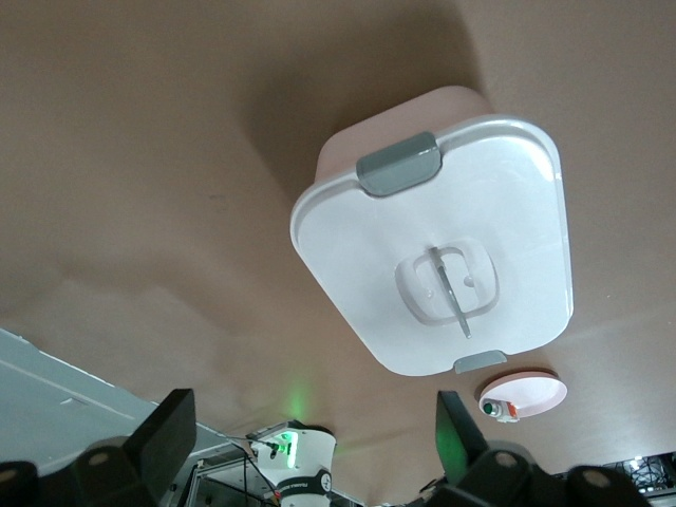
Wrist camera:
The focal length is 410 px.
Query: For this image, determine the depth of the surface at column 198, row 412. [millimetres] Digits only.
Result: 930
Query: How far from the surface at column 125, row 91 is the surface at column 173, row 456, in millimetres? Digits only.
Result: 415
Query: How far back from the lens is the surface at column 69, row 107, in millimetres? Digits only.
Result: 434
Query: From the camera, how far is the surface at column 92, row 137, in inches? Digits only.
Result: 18
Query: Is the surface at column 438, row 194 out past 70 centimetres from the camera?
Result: Nope
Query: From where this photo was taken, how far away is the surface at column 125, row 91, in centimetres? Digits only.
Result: 43
